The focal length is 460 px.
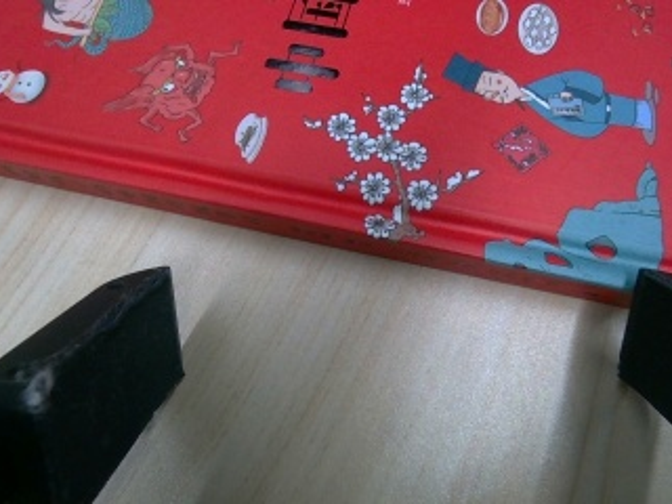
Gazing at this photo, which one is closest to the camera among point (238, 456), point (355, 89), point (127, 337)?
point (127, 337)

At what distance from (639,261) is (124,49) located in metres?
0.130

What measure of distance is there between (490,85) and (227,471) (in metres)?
0.103

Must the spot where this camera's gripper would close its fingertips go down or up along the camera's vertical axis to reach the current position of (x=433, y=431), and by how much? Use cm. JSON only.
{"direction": "down", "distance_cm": 2.8}

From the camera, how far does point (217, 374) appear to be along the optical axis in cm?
9.5

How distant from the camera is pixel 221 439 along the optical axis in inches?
3.58

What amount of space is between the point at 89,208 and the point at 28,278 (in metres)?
0.020

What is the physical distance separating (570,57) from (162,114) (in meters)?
0.101

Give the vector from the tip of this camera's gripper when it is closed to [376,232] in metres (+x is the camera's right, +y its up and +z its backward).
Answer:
(-0.007, 0.012, 0.016)

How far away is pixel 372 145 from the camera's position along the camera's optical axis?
0.341 ft

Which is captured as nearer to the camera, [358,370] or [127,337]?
[127,337]

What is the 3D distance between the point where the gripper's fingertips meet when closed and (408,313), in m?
0.017

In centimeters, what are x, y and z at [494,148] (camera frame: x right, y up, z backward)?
(3.6, 2.4, -10.3)

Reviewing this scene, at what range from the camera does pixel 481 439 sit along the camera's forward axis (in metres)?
0.087

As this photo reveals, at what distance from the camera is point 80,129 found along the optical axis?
0.108 m

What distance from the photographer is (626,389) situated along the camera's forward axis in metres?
0.089

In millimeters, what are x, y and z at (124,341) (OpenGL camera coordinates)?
(-30, -13, -67)

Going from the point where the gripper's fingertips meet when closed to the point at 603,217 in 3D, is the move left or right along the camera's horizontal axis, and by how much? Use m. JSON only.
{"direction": "right", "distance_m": 0.043}

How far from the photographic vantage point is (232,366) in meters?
0.096

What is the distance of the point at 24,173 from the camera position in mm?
111

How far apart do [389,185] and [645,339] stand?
5.7cm

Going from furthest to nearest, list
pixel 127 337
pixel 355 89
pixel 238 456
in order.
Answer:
pixel 355 89 > pixel 238 456 > pixel 127 337

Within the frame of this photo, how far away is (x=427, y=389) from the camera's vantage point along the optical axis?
0.091 m

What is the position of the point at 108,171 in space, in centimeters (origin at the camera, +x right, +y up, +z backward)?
(-5.1, 1.8, -10.5)

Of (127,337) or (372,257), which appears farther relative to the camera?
(372,257)

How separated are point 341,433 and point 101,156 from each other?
8.1cm

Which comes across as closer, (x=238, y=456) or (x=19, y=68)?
(x=238, y=456)
